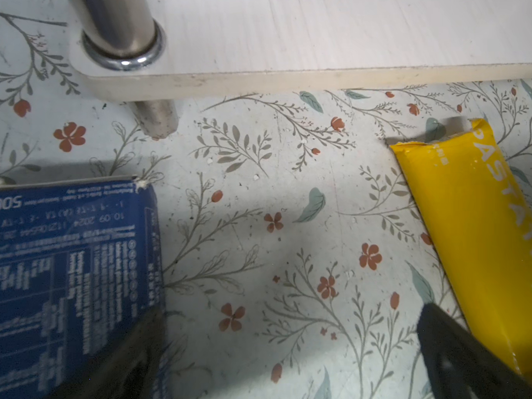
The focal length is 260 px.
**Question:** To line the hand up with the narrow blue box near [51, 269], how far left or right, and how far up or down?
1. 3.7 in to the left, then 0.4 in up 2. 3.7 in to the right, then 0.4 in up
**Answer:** 1

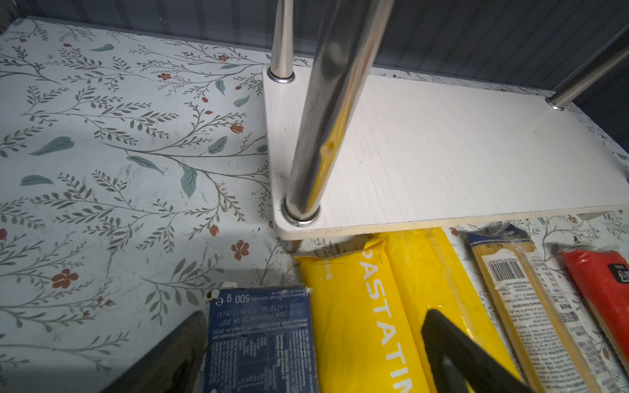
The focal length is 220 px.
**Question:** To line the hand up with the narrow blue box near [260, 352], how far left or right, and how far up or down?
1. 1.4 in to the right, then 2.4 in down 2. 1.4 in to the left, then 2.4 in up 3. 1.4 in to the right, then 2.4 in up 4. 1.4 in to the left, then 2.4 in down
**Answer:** 4

